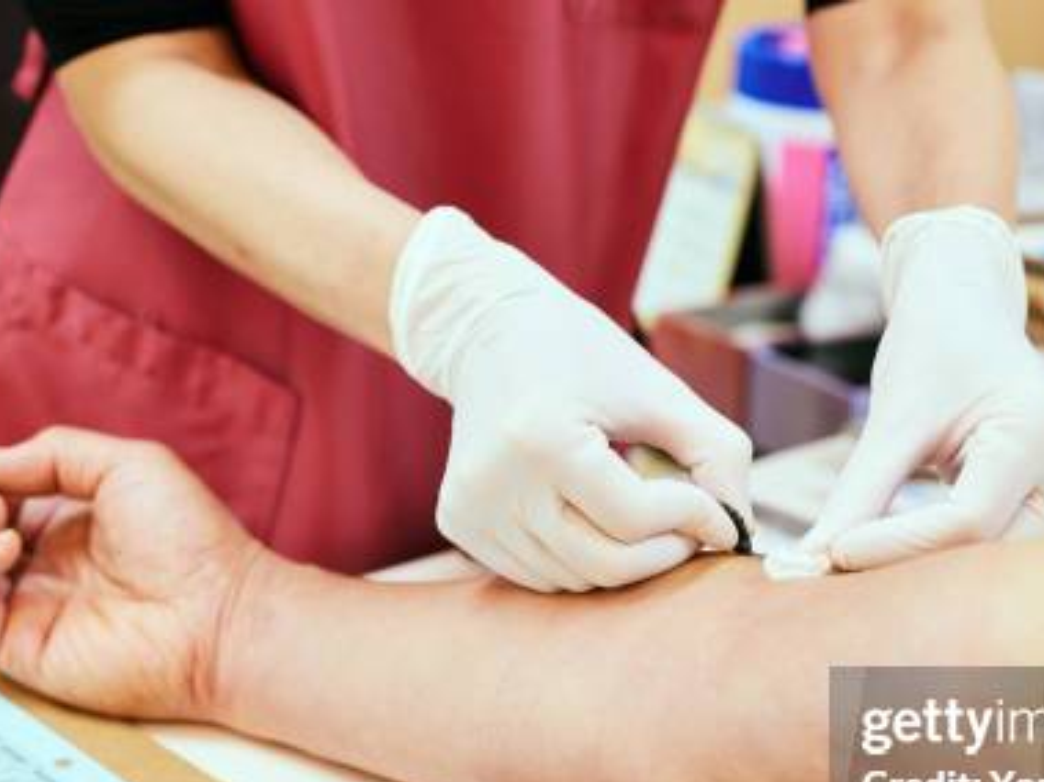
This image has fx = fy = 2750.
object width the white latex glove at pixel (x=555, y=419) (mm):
90
